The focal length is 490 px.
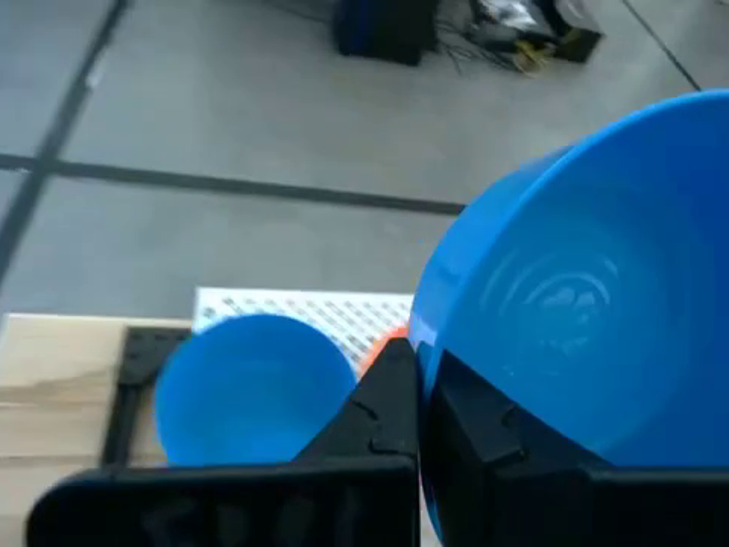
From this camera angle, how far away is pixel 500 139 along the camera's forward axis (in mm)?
2446

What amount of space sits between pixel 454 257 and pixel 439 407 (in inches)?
1.31

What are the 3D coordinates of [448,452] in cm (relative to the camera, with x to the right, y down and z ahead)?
(1.3, 2.8, 7.6)

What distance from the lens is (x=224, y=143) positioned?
1.97m

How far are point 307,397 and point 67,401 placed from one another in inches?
9.87

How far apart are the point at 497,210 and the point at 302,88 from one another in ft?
7.88

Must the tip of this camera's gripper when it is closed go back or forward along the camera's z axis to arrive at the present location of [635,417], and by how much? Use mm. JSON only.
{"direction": "forward", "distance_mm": 43}

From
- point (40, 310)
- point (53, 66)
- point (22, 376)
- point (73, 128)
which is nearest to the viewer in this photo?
point (22, 376)

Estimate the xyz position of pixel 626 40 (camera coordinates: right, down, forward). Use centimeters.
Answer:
(190.8, -169.8, 351.3)

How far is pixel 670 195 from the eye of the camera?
0.430 ft

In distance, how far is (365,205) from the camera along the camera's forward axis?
6.312 ft

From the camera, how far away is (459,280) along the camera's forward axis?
0.09m

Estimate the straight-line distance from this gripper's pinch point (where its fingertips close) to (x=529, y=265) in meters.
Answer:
0.05

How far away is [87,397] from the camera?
17.64 inches

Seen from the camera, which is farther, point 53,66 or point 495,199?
point 53,66

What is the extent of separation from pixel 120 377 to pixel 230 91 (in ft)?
6.50

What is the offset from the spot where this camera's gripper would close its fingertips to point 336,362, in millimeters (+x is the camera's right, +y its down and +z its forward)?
(-32, 39, 219)

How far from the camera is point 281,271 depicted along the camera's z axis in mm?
1635

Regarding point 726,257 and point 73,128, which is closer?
point 726,257

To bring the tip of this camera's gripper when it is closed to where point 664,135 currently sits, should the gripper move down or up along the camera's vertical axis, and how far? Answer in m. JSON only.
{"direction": "up", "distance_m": 0.053}

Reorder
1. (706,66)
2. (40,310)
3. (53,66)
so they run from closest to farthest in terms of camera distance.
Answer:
(40,310) → (53,66) → (706,66)

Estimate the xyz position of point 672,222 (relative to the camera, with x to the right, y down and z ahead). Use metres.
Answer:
(0.087, -0.014, 0.137)

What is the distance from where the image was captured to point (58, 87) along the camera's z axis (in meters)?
1.96

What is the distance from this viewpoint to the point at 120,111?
1.95 metres

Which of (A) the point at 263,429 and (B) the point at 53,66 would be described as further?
(B) the point at 53,66

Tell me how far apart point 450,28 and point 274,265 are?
218.4cm

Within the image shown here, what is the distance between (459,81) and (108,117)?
5.779ft
